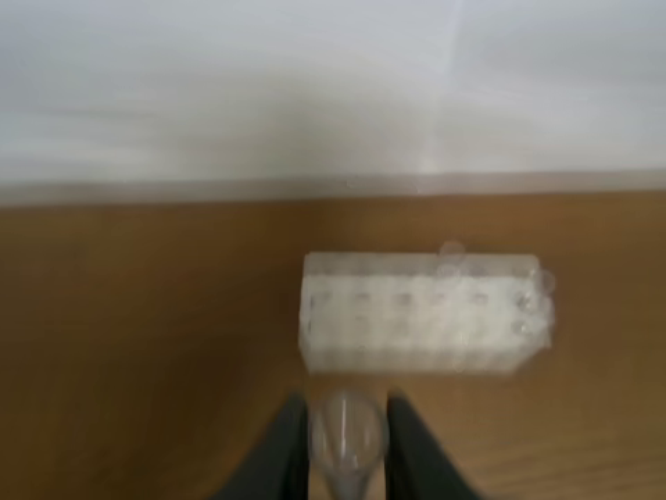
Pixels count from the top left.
From this vantage point, how far off is the point at 355,270? In centimetres, please. A rough figure will do.
33 cm
depth of the point at 364,318
In centimetres, please. A rough figure will do.
33 cm
I'd like the distance from the camera to the point at 43,61. In centimetres, please. A rough figure will do.
36 cm
Is the point at 322,28 or the point at 4,331 the nearer one?
the point at 322,28
Between the point at 190,386 and the point at 218,156, how much farther out is the latter? In centimetres, please. A rough figure will do.
7 cm
